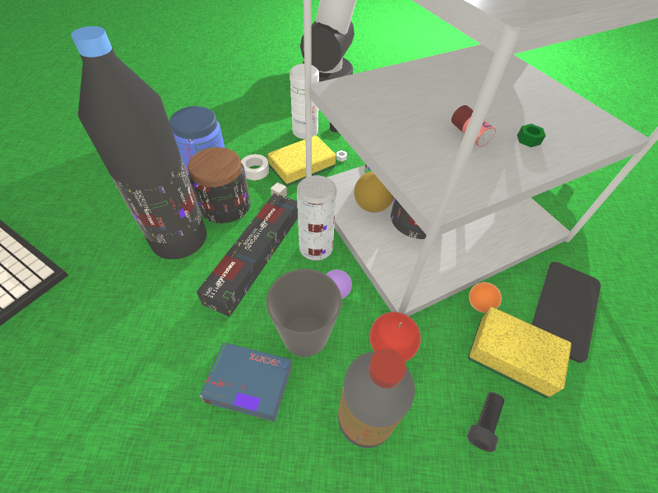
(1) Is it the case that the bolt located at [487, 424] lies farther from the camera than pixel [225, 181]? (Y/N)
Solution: N
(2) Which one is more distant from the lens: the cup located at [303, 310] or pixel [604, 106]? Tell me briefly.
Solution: pixel [604, 106]
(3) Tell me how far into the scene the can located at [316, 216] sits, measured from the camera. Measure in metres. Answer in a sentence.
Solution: It's about 0.505m away.
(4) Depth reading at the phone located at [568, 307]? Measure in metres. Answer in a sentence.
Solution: It's 0.544m away.
